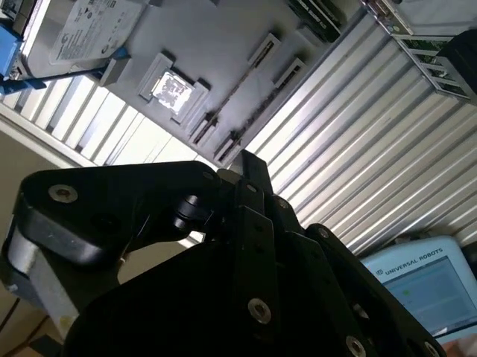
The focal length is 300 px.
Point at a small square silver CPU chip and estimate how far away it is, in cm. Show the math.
Pixel: (171, 91)
Edge pixels: (158, 81), (186, 101)
Apparent size = sqrt((186 - 158)^2 + (101 - 81)^2) = 34 px
Physical size: about 3.6 cm
Distance = focal length * physical size / apparent size = 300 * 3.6 / 34 = 31.8 cm
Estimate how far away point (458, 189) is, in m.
0.387
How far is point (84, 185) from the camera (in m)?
0.079
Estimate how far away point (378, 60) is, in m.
0.317
